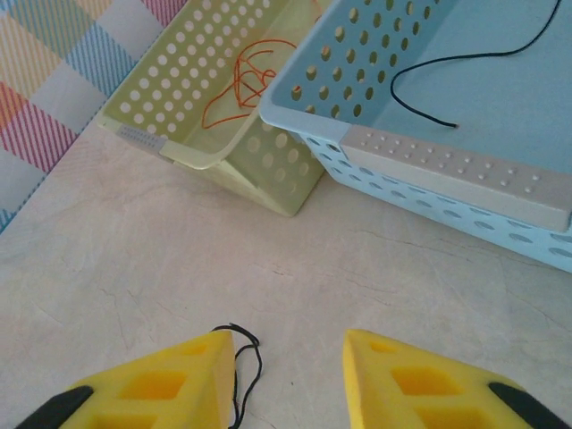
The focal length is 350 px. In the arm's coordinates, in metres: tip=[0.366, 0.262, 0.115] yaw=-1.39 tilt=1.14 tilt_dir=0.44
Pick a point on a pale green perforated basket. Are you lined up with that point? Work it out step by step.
Pale green perforated basket: at (247, 155)
Spot straight below the gripper: (389, 397)
Offset right in the picture ≈ -0.039 m
Offset up in the picture ≈ 0.114 m
Picture right, in the arm's axes = (cos(yaw), sin(yaw)) = (cos(-1.39), sin(-1.39)) = (0.180, -0.984)
Picture up, in the arm's axes = (-sin(yaw), cos(yaw)) = (0.984, 0.180)
Move = offset right · picture right + offset up · picture up = -0.039 · (0.180, -0.984) + 0.114 · (0.984, 0.180) = (0.105, 0.059) m
Target = tip + move = (0.366, 0.262) + (0.105, 0.059) = (0.471, 0.321) m
Length of the move = √(0.105² + 0.059²) = 0.120 m
Lined up (within 0.02 m)? 0.120 ≥ 0.02, so no
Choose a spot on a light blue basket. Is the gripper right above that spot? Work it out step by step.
Light blue basket: at (493, 180)
Spot straight below the gripper: (389, 397)
Offset right in the picture ≈ 0.063 m
Offset up in the picture ≈ 0.042 m
Picture right, in the arm's axes = (cos(yaw), sin(yaw)) = (cos(-1.39), sin(-1.39)) = (0.180, -0.984)
Picture up, in the arm's axes = (-sin(yaw), cos(yaw)) = (0.984, 0.180)
Move = offset right · picture right + offset up · picture up = 0.063 · (0.180, -0.984) + 0.042 · (0.984, 0.180) = (0.053, -0.054) m
Target = tip + move = (0.366, 0.262) + (0.053, -0.054) = (0.419, 0.208) m
Length of the move = √(0.053² + (-0.054)²) = 0.076 m
Lined up (within 0.02 m)? 0.076 ≥ 0.02, so no
